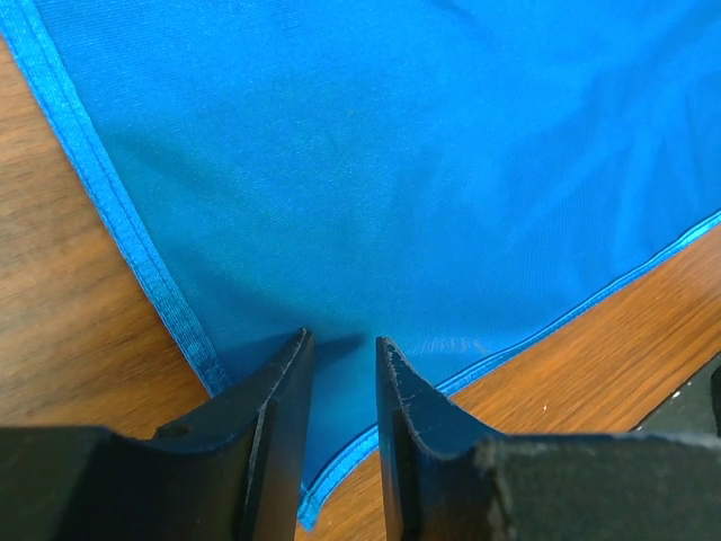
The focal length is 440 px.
**Can you tell how far point (480,400) is from the camera? Tell me briefly.**
About 21 centimetres from the camera.

**Report the depth value at point (380,188). Tell me briefly.**
15 centimetres.

**Find which of point (232,56) and point (372,307) lies farther from the camera. Tell me briefly.**
Point (372,307), by depth.

**Measure the straight-line distance from point (372,307) to point (232,56). Tell me briefly.**
Roughly 9 centimetres in a straight line.

